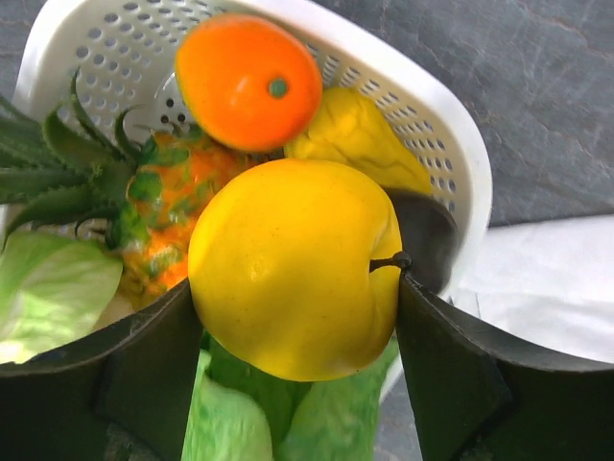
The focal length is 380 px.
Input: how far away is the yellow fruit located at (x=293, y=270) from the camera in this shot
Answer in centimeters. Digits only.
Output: 10.9
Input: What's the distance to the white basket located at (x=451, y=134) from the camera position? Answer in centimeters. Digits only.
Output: 17.6
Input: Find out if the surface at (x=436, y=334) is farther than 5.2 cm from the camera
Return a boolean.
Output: true
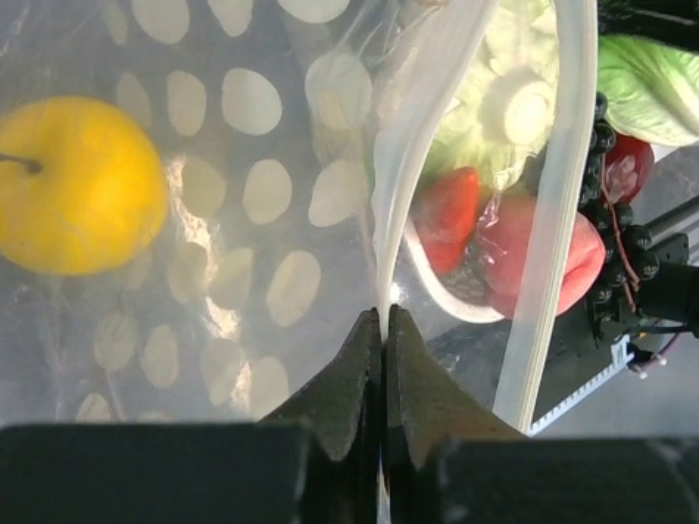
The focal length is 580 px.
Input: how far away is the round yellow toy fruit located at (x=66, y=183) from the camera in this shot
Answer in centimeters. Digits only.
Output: 25.4
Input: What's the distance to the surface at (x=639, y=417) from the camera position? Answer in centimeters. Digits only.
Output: 66.9
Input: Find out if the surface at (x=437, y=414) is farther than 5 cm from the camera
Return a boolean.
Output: true
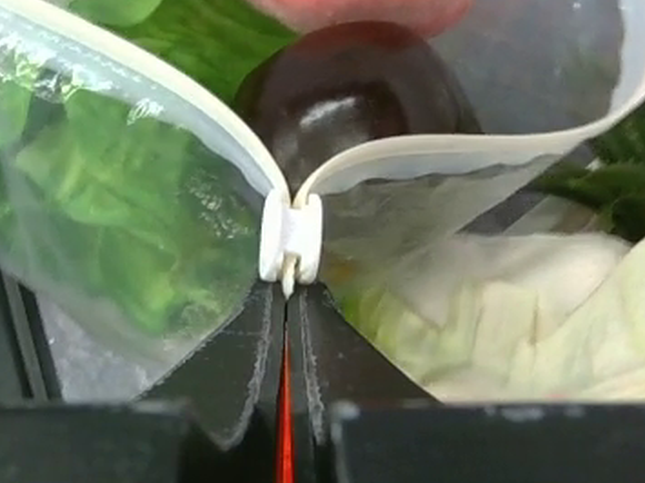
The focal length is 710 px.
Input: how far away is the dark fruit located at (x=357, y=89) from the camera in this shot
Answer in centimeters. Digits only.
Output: 16.1
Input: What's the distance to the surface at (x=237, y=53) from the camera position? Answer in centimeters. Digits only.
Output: 20.6
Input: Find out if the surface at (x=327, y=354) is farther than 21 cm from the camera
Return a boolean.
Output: false
